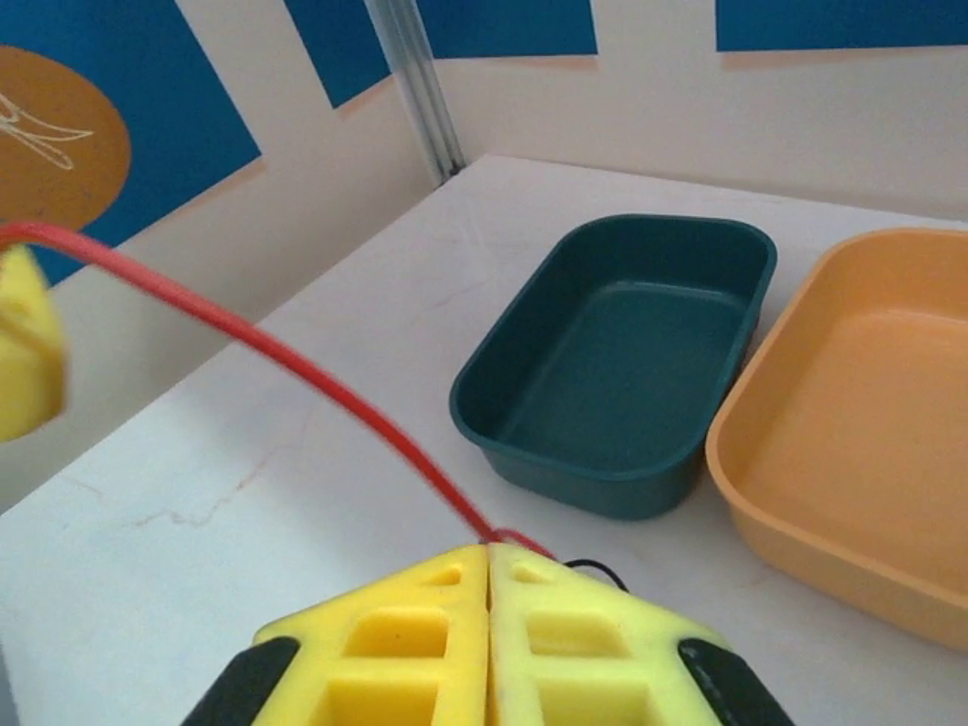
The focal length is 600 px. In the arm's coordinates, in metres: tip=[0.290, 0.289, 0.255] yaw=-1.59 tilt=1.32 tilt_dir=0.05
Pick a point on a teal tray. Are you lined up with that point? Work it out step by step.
Teal tray: pixel (620, 363)
Going straight down, the gripper lands: below the image
Gap right in the image: about 0.040 m
Gap up in the image: about 0.290 m
Image right, in the arm's axes = (cos(yaw), sin(yaw)) = (cos(-1.59), sin(-1.59)) = (-0.019, -1.000)
Image up, in the arm's axes = (-sin(yaw), cos(yaw)) = (1.000, -0.019)
Move = gap right * image right + gap up * image up = 0.040 * (-0.019, -1.000) + 0.290 * (1.000, -0.019) = (0.289, -0.046) m
Goal = tip + move = (0.290, 0.289) + (0.289, -0.046) = (0.579, 0.243) m
Distance to move = sqrt(0.289^2 + (-0.046)^2) = 0.293 m
Lined up (within 0.02 m)? 0.293 >= 0.02, so no
